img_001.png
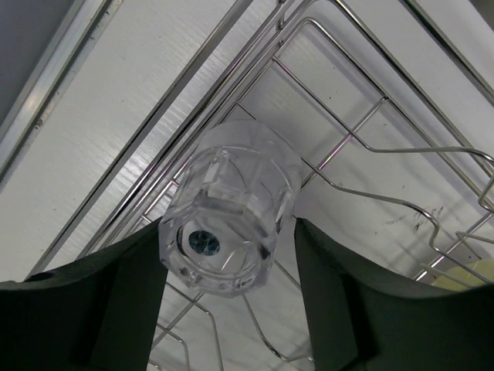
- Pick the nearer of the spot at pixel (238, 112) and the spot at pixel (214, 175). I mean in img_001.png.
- the spot at pixel (214, 175)
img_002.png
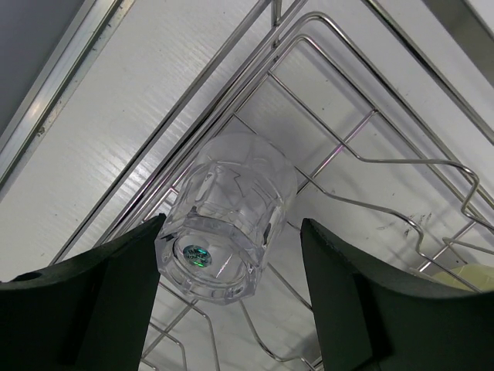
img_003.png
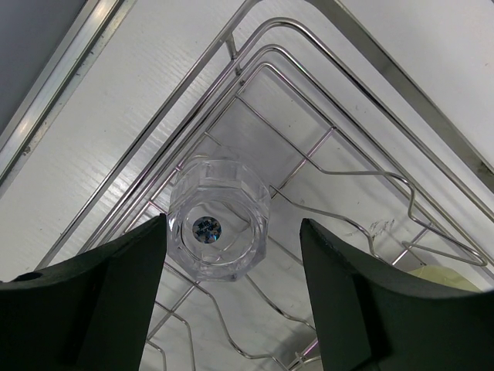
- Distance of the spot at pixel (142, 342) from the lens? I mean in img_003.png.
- approx. 118 mm
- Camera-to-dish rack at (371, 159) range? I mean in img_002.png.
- approx. 214 mm
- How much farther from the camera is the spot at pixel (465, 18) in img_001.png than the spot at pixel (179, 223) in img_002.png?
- 50 mm
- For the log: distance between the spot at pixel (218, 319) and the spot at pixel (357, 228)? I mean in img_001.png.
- approx. 130 mm
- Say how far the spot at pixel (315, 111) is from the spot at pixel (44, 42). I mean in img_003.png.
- approx. 189 mm
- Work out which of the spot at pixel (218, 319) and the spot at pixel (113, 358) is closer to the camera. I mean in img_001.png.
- the spot at pixel (113, 358)
